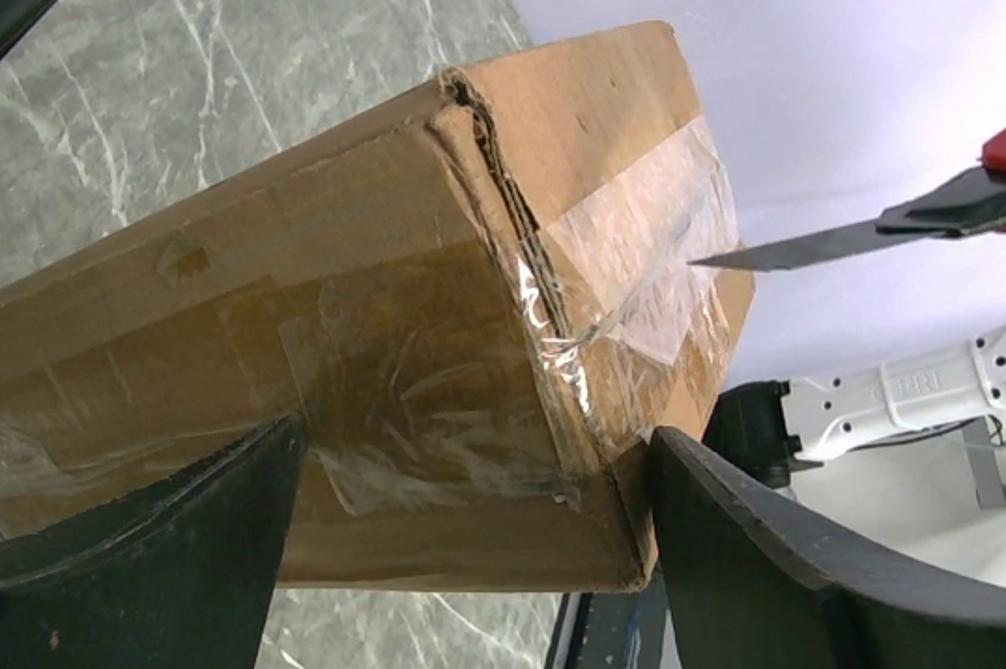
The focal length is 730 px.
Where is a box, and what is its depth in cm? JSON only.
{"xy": [449, 281], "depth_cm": 12.4}
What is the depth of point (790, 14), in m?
0.677
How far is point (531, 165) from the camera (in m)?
0.130
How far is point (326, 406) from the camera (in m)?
0.148
